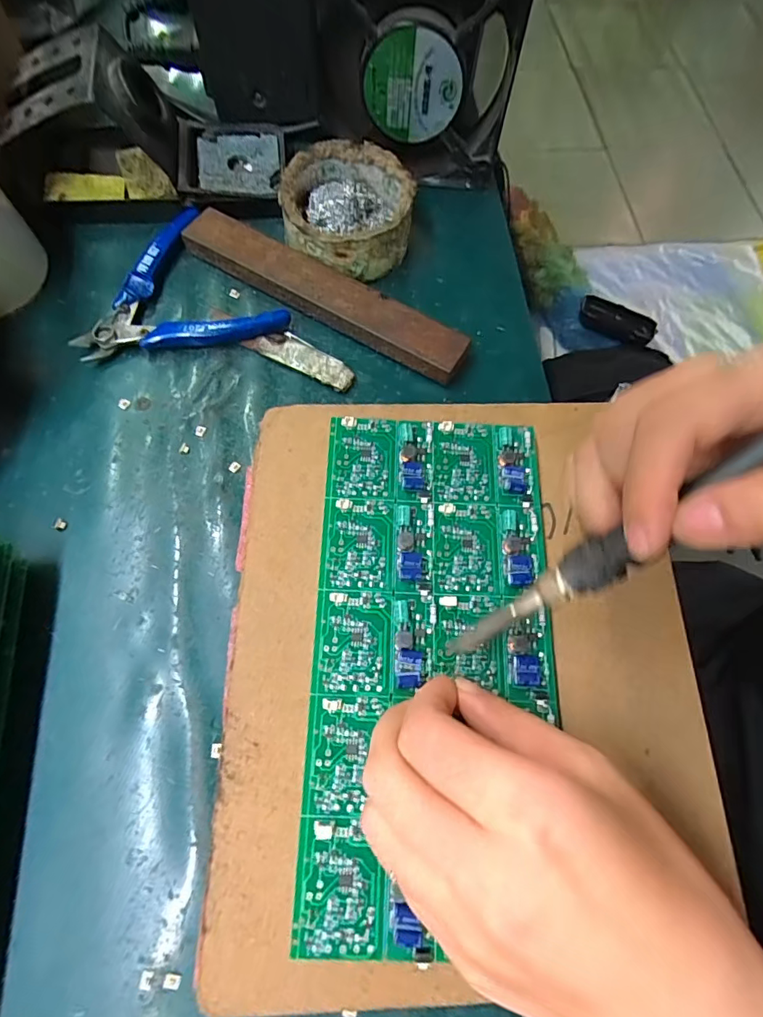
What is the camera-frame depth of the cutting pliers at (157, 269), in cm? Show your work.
Edges: (69, 345), (290, 316)
Real size across the view: about 14.4 cm
Size in the image = sqrt((290 - 69)^2 + (345 - 316)^2) = 223 px
Focal length: about 480 px
Distance = focal length * real size / size in the image = 480 * 14.4 / 223 = 31.0 cm
